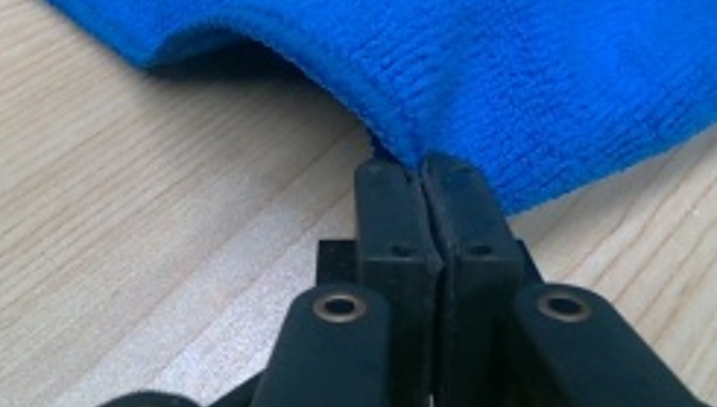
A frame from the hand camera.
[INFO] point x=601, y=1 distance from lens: 118 millimeters
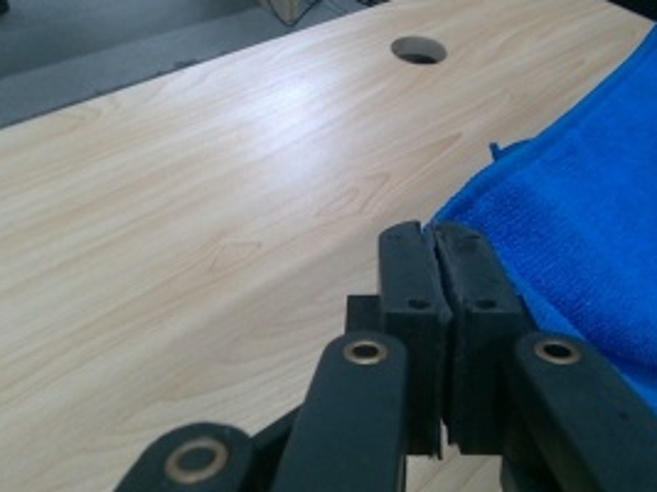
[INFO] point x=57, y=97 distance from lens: 1372 millimeters
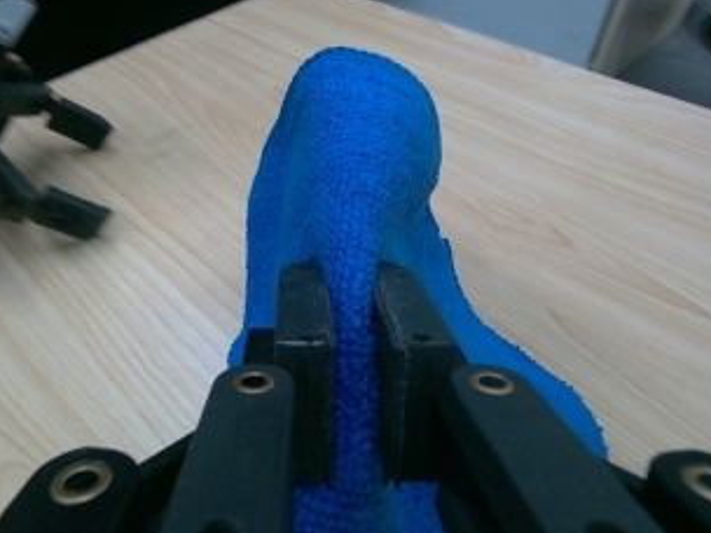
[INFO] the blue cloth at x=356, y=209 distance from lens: 102 millimeters
